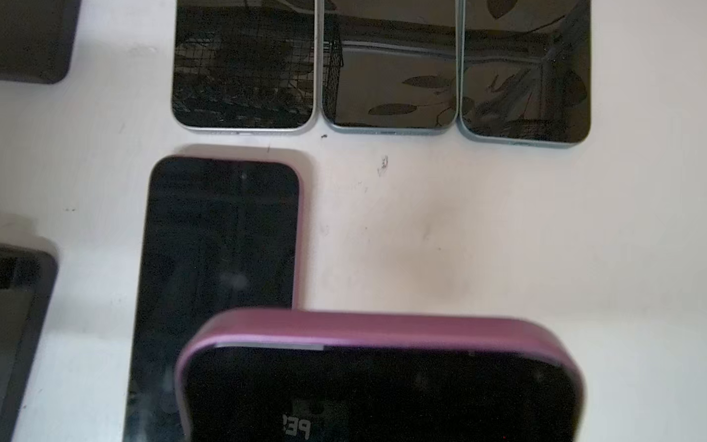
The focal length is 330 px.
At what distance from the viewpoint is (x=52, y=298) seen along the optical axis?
0.555 feet

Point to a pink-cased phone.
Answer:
(379,386)

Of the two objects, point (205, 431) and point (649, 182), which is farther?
point (649, 182)

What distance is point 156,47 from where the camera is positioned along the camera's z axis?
18.1 cm

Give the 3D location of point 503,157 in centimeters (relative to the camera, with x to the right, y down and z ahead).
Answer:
(8.1, -3.2, 17.4)

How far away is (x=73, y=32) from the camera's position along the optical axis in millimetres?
180

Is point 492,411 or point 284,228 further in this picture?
point 284,228

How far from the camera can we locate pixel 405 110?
0.170 meters

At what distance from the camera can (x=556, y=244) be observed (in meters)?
0.170

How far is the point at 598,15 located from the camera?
18.2 cm

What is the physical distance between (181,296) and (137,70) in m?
0.112

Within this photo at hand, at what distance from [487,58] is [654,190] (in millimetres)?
115

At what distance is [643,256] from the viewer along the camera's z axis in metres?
0.169

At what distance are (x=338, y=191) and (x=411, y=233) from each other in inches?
1.68

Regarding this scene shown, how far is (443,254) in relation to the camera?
0.556 ft

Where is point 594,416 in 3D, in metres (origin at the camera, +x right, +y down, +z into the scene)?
(0.122, 0.092, 0.161)

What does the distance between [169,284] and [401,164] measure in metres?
0.124
